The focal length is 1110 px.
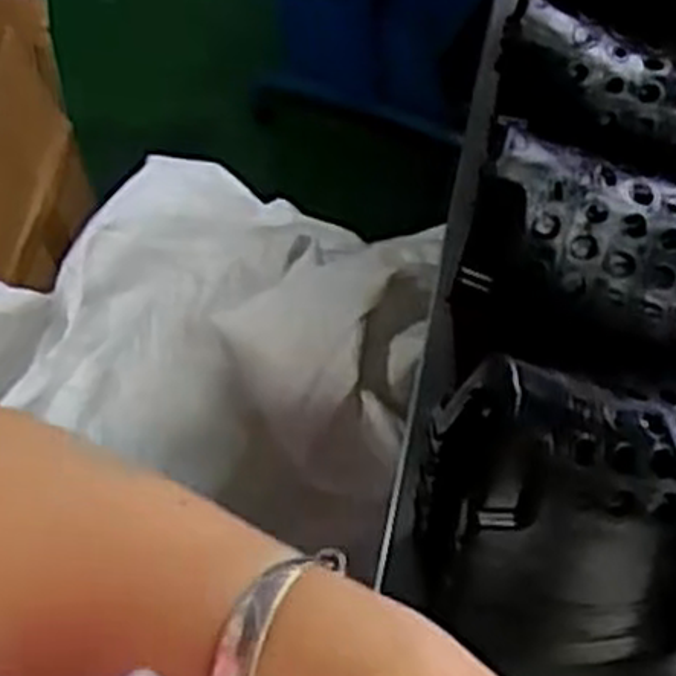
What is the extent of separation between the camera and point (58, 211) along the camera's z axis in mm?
1214

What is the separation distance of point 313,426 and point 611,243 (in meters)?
0.309

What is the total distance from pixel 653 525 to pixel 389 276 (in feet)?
1.144

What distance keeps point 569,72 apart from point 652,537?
7.86 inches

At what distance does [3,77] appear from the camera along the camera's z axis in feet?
3.943

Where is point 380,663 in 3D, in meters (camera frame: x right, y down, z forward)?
(0.010, 0.071, 0.250)

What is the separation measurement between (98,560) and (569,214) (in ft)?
0.738

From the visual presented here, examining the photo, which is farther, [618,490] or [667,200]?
[667,200]

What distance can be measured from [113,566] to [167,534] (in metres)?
0.017

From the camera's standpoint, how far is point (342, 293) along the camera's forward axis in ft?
2.297

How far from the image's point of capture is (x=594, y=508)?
367mm

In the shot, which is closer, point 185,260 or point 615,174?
point 615,174

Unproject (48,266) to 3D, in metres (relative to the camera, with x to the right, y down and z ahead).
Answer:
(-0.300, -0.076, 1.183)

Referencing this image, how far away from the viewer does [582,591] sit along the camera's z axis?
0.392 metres

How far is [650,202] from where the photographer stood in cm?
44.2

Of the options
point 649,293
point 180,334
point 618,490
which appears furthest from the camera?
point 180,334

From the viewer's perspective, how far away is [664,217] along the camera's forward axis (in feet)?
1.442

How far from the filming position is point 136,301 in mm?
893

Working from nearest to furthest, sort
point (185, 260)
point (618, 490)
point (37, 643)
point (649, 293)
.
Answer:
1. point (37, 643)
2. point (618, 490)
3. point (649, 293)
4. point (185, 260)

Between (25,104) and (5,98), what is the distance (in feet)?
0.073

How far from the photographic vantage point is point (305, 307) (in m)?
0.700

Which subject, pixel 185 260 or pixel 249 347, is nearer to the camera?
pixel 249 347

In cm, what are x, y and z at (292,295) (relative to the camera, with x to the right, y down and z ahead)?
(-2.8, -2.8, 70.5)
